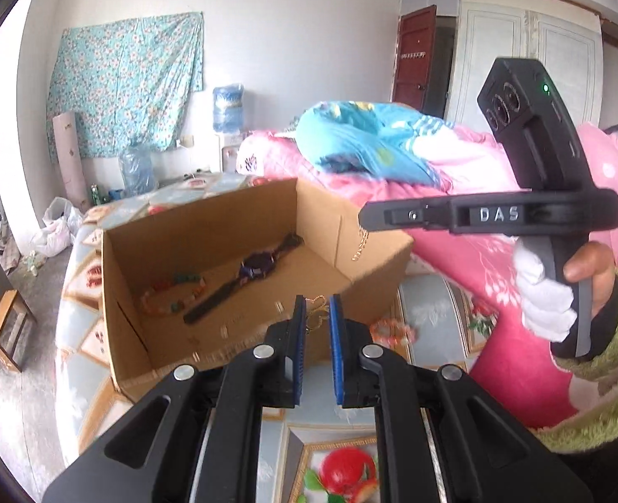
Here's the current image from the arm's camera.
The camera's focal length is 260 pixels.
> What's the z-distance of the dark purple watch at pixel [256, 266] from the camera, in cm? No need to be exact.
36 cm.
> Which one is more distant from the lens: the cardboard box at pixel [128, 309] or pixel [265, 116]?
Pixel [265, 116].
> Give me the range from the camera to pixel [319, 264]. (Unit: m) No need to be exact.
0.40 m.
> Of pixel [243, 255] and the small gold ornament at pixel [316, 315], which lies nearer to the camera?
The small gold ornament at pixel [316, 315].
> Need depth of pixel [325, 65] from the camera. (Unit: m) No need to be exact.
2.09 m.
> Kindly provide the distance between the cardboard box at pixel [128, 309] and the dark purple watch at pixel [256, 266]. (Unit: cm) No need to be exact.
19 cm.
